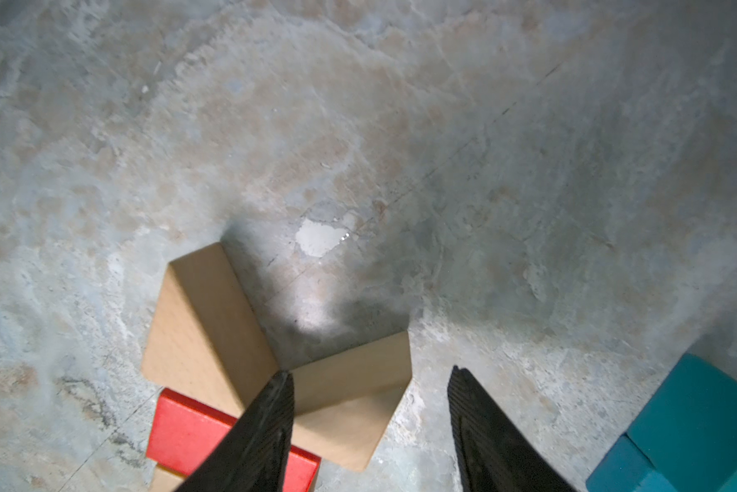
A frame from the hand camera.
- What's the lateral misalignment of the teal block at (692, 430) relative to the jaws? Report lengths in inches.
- Roughly 4.7 inches right.
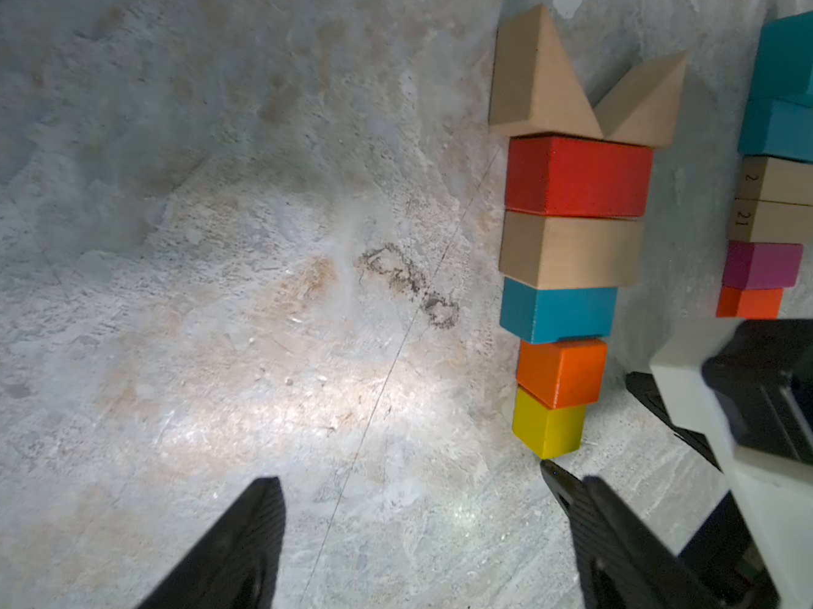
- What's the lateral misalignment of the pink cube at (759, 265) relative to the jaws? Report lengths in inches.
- Roughly 8.5 inches right.
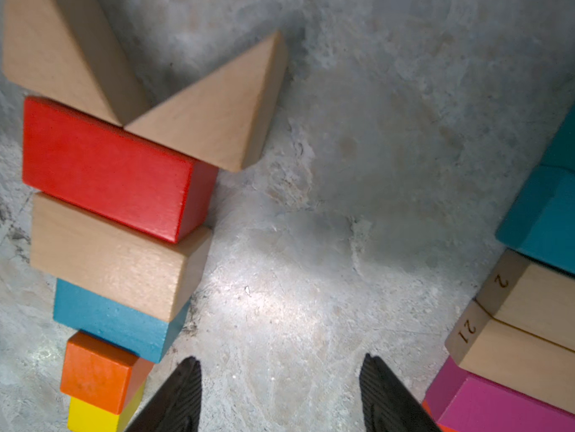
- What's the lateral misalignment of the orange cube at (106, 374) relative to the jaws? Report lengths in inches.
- Roughly 2.9 inches left.
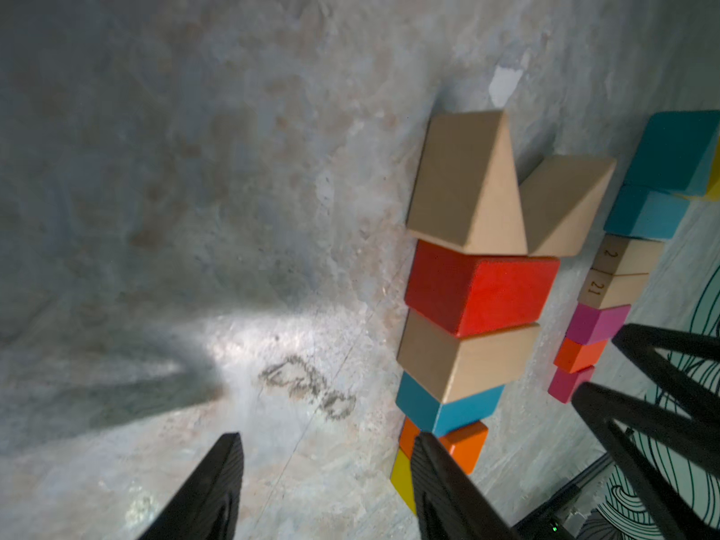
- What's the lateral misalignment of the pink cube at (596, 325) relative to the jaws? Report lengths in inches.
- Roughly 7.9 inches right.
